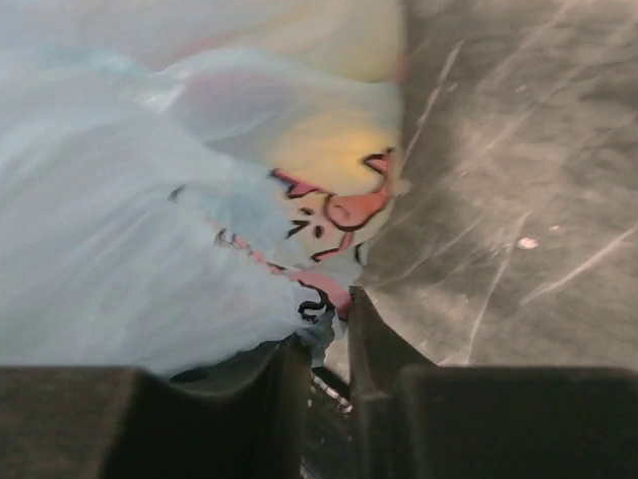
> How far is the spot at (505, 419) from me, looking through this camera?
0.030 meters
> Looking at this photo, is the spot at (437, 74) farther from the camera than the spot at (614, 63)? Return a boolean.
true
> Distance between the spot at (275, 458) and the spot at (437, 74) please
0.232 meters
> From the camera's point of view, is the spot at (486, 128) or the spot at (275, 458) farther away?
the spot at (486, 128)
> Depth estimate for the spot at (504, 156), please.
0.231 meters
